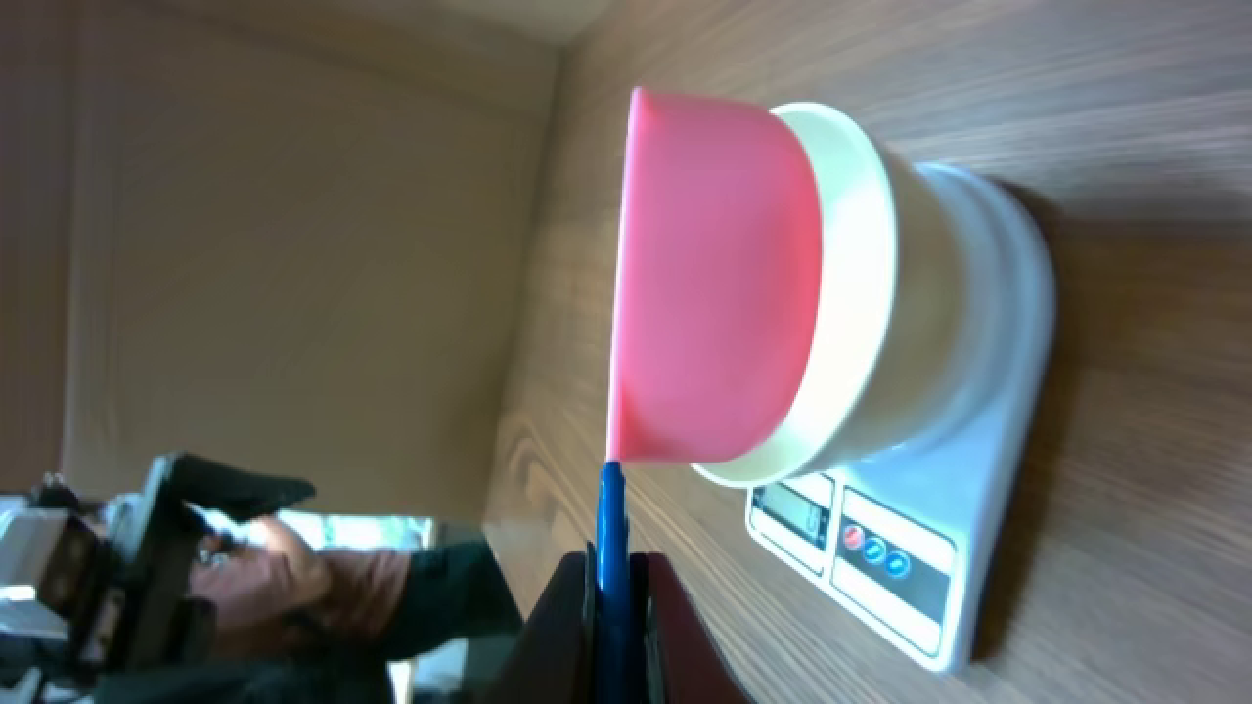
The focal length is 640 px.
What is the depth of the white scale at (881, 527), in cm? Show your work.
Physical size ≈ 19.5 cm
Edge pixels: (844, 605), (1037, 232)
Apparent size = sqrt((1037 - 844)^2 + (605 - 232)^2) = 420 px
Depth = focal length * physical size / apparent size = 640 * 19.5 / 420 = 29.7 cm
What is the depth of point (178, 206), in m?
0.845
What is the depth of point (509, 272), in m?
1.012
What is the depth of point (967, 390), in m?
0.253
